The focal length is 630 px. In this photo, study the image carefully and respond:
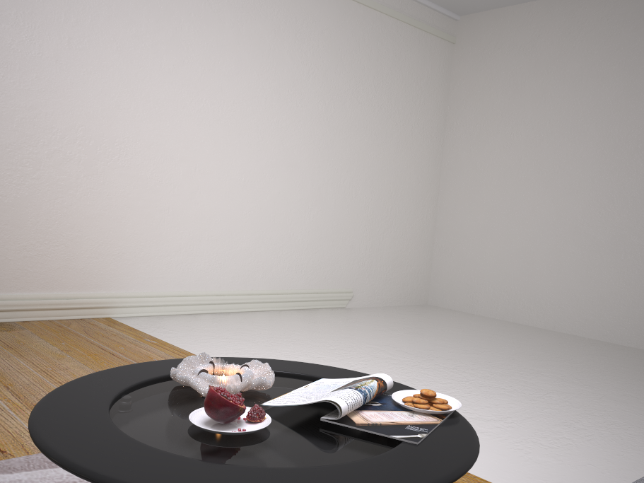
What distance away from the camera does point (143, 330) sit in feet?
14.0

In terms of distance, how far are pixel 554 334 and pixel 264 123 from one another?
3.22 meters

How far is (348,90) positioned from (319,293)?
6.34 ft

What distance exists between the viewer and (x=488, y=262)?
6.48 meters

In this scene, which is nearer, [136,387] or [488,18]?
[136,387]

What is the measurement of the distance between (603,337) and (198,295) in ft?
11.7

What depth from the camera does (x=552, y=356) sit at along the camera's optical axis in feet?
15.3

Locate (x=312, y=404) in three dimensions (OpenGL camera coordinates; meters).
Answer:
(-0.02, -0.38, -1.48)

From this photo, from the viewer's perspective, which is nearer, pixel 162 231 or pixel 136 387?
pixel 136 387

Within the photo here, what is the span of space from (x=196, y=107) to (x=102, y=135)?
2.59 feet

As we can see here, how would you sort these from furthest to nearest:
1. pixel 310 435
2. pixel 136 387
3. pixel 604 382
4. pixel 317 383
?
pixel 604 382, pixel 317 383, pixel 136 387, pixel 310 435

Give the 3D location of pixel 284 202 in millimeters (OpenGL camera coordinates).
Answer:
(-331, 344, -5550)

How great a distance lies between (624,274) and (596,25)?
7.53 ft

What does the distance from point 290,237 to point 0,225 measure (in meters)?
2.37

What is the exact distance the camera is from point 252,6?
5138mm

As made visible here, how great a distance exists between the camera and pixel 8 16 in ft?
13.0

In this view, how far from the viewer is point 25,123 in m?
4.09

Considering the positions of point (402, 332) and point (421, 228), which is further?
point (421, 228)

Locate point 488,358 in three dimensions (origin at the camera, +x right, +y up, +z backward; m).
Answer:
(1.17, -0.82, -4.35)

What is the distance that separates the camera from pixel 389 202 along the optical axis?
6.46 metres

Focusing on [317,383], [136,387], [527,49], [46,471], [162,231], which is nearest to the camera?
[136,387]

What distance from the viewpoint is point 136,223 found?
4.65 metres

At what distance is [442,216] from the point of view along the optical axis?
6939 mm
